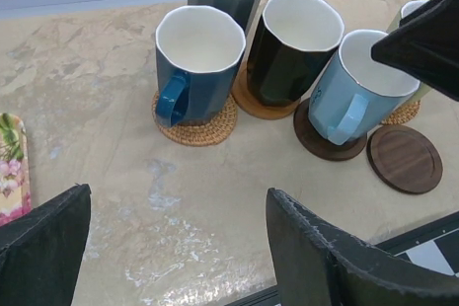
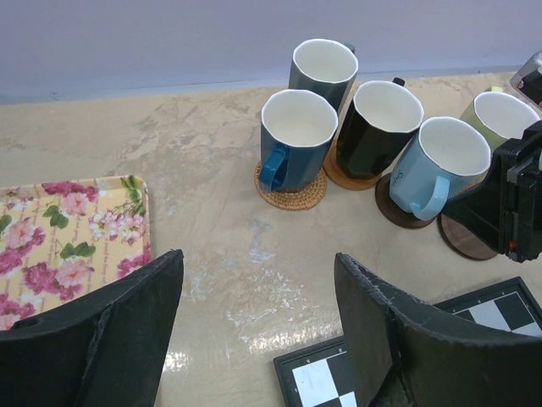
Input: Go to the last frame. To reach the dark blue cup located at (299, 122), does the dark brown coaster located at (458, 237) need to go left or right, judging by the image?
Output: left
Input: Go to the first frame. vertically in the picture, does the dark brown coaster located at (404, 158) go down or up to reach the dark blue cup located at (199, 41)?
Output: up
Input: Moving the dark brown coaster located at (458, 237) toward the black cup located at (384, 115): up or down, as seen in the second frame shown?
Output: up
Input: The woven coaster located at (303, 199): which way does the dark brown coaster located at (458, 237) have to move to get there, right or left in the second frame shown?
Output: left
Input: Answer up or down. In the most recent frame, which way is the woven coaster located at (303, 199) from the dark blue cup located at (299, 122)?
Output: down
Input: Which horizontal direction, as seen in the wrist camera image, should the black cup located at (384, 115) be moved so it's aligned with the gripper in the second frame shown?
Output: left
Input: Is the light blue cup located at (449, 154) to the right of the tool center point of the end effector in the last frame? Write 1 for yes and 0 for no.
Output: 1
